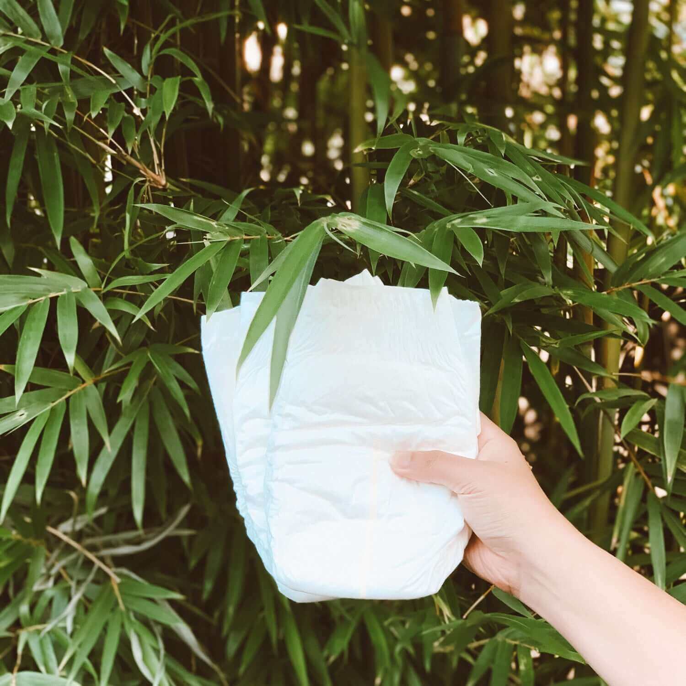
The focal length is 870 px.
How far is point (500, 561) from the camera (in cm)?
65.2
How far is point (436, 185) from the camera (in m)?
0.689
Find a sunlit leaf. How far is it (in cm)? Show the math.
Location: (29, 344)
Edge pixels: (17, 402), (43, 299)
Span in pixels = sqrt((43 - 17)^2 + (402 - 299)^2) = 106 px
Actual span: about 7.8 cm
Distance = focal length * actual span / span in pixels = 870 * 7.8 / 106 = 64.0 cm
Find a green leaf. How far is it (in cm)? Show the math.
Location: (288, 324)
Edge pixels: (269, 406), (313, 251)
Span in pixels = sqrt((313 - 269)^2 + (406 - 251)^2) = 161 px
Actual span: about 10.1 cm
Distance = focal length * actual span / span in pixels = 870 * 10.1 / 161 = 54.6 cm
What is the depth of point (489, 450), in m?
0.638
